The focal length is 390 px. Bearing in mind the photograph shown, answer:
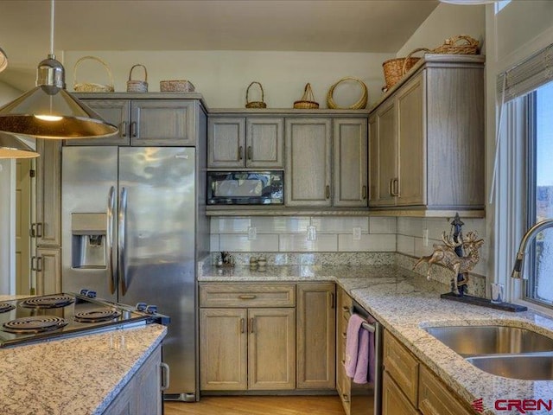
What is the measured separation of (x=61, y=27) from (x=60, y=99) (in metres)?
2.22

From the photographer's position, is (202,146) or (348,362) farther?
(202,146)

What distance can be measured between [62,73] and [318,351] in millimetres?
2374

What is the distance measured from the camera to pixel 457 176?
203 cm

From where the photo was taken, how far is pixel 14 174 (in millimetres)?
4551

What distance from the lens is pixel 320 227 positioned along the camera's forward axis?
3.42m

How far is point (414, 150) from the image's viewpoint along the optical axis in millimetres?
2162

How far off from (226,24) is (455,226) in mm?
2161

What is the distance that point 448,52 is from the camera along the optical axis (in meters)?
2.04

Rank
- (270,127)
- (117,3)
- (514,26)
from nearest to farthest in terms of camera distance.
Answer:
(514,26) < (117,3) < (270,127)

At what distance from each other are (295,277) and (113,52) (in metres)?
2.54

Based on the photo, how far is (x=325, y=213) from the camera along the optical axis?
3.13 meters

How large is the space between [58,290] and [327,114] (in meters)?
2.43

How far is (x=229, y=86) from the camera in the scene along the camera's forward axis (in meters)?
3.43

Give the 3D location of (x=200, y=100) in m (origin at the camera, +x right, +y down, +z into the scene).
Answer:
(-0.56, -0.78, 2.84)

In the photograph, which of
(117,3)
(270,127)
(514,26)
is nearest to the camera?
(514,26)

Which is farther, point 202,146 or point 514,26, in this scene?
point 202,146

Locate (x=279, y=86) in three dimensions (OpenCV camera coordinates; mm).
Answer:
(27, -1070, 3445)

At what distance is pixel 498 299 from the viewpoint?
1.85 meters

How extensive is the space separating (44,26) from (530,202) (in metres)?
3.49

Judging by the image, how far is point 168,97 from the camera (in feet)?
9.18

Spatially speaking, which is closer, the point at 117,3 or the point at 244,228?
the point at 117,3

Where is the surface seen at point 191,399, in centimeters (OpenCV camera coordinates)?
(-61, 138, 279)
